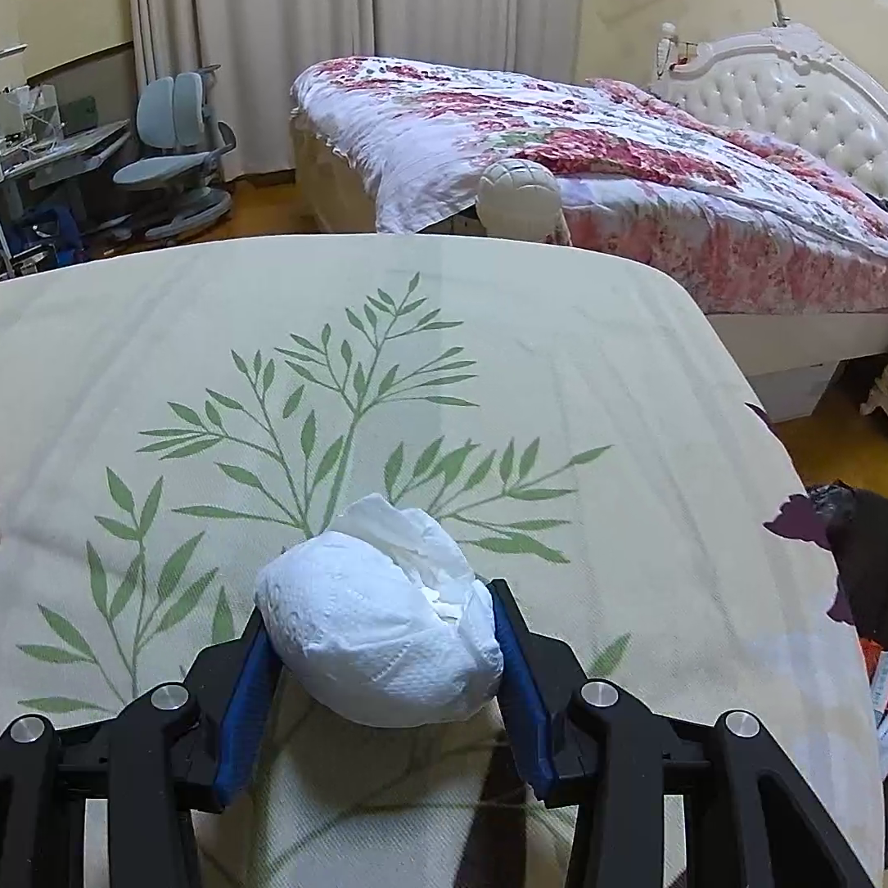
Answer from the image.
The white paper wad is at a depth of 8.5 cm.
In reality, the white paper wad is 4.1 cm wide.
